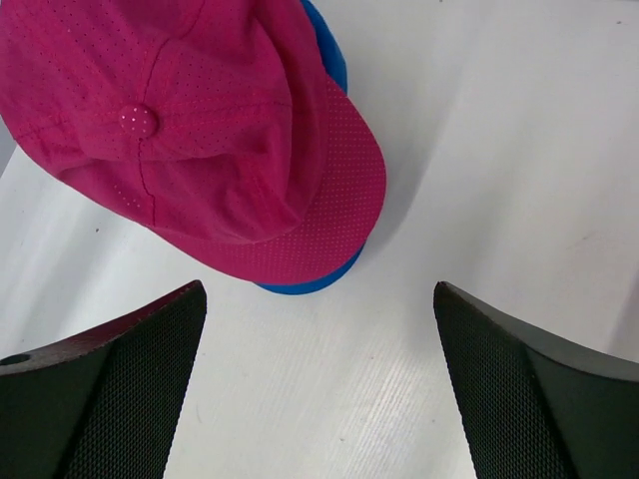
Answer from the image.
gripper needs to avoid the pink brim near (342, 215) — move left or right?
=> Left.
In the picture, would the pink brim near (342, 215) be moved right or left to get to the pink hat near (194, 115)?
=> Left.
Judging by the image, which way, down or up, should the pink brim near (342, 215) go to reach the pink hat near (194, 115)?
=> Up.
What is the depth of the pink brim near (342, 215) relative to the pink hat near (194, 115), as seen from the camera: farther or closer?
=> Farther.
